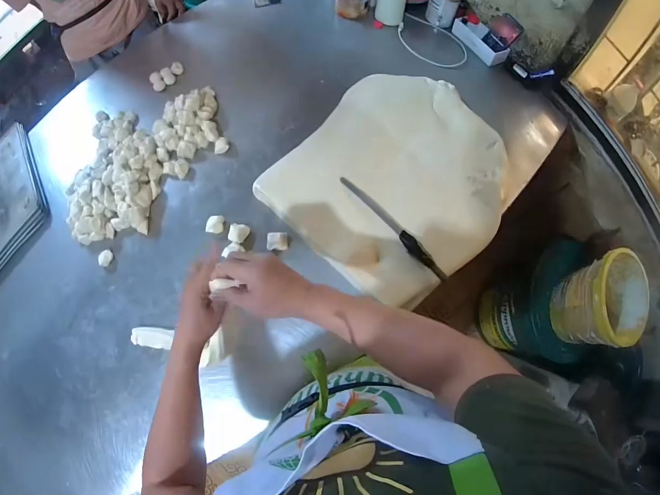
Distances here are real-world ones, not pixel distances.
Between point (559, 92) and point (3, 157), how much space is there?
185.7 cm

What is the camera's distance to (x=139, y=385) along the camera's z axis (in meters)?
0.58

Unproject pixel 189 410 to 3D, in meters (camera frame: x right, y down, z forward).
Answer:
(-0.190, 0.233, 0.397)

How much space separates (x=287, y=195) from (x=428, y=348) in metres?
0.43

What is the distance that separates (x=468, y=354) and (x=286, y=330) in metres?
0.38

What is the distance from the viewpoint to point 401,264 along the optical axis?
656 mm

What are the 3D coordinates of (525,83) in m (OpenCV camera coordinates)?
(0.665, -0.517, 0.854)

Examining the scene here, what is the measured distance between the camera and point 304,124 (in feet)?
2.56

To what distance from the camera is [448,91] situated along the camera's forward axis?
30.69 inches

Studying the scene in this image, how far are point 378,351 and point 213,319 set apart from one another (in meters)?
0.25

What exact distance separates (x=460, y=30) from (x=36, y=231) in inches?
56.88

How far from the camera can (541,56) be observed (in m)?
0.77

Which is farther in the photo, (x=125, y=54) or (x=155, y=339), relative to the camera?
(x=125, y=54)

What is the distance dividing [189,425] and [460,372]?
368 mm

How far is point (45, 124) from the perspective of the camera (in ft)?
2.43

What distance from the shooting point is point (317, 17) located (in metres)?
0.89

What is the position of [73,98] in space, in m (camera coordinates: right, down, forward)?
(-0.826, -0.504, 0.768)

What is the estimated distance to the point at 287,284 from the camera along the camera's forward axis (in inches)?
17.05

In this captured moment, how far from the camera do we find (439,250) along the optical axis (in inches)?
25.86
